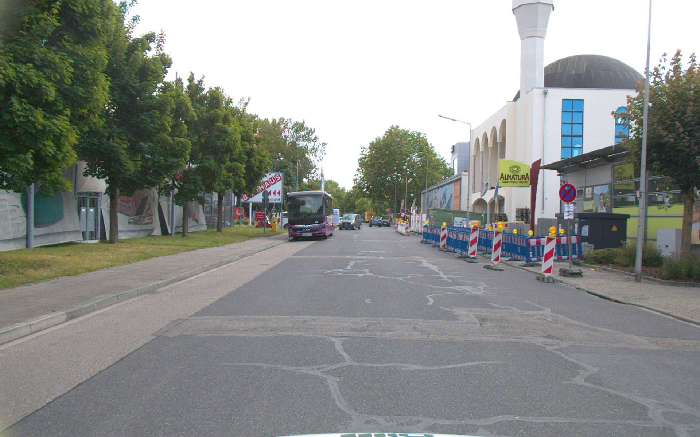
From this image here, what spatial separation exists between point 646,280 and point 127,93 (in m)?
18.5

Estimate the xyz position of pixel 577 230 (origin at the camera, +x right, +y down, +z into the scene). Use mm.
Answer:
(9867, 664, 26199)

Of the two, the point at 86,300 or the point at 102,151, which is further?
the point at 102,151

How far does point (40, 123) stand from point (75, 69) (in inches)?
90.5

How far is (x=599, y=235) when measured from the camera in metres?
25.9

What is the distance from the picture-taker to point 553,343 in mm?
7557

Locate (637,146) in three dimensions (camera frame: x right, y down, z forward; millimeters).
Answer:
(8888, -2071, 18549)

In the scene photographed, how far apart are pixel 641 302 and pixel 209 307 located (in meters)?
9.15

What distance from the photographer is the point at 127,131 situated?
2170 cm

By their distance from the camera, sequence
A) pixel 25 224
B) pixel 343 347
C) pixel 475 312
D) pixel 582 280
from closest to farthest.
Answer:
pixel 343 347
pixel 475 312
pixel 582 280
pixel 25 224

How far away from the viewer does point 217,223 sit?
50.5 m

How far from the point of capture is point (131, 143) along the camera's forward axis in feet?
76.5

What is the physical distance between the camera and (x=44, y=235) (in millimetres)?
21040

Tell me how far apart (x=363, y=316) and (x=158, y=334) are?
10.0 ft

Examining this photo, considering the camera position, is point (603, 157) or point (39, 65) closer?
point (39, 65)

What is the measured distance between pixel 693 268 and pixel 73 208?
2197cm

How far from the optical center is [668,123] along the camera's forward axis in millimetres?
17513

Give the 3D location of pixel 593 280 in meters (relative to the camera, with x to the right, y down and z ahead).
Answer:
(6.88, 1.81, 17.02)

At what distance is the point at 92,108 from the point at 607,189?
2641 cm

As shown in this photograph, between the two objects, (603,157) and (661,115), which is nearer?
(661,115)

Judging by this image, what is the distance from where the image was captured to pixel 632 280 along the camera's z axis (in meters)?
16.8

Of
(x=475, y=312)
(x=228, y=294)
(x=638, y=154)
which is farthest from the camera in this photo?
(x=638, y=154)

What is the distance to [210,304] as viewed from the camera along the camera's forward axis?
10.5 meters
